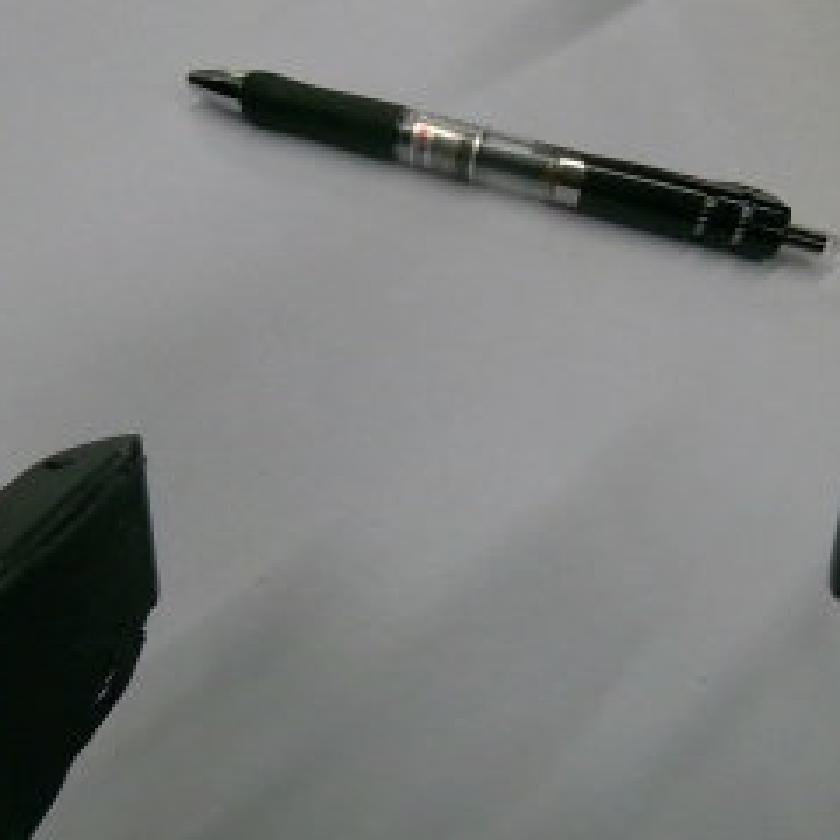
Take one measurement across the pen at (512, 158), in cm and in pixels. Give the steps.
Physical size ≈ 15.1 cm
Endpoints: (194, 73), (833, 245)
Size in pixels = √((833 - 194)² + (245 - 73)²) = 662 px
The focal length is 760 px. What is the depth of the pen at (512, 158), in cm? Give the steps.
Depth = focal length × physical size / size in pixels = 760 × 15.1 / 662 = 17.3 cm
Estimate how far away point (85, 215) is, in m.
0.169
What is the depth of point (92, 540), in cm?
7.6
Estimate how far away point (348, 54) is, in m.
0.198
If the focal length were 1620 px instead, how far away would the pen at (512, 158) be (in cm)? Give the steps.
Depth = focal length × physical size / size in pixels = 1620 × 15.1 / 662 = 37.0 cm
